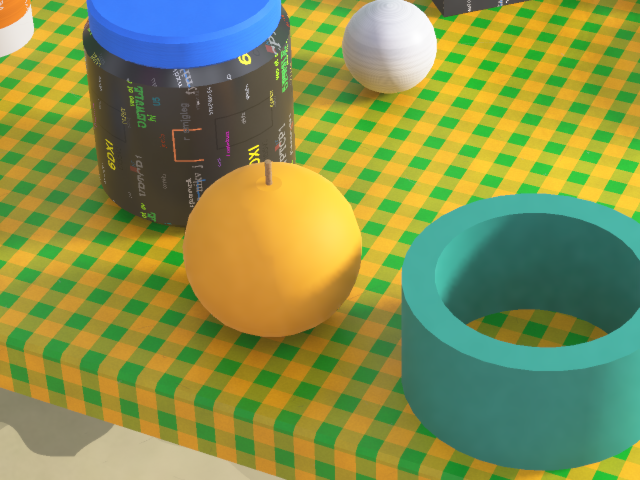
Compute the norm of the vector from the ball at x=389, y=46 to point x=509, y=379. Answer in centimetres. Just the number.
22.9
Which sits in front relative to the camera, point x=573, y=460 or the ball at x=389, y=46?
point x=573, y=460
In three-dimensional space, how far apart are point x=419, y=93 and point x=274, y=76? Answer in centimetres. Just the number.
12.2
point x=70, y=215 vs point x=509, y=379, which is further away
point x=70, y=215
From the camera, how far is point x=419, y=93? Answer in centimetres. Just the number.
85.7
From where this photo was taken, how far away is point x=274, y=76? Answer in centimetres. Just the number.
75.4
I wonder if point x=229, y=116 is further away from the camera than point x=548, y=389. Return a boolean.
True
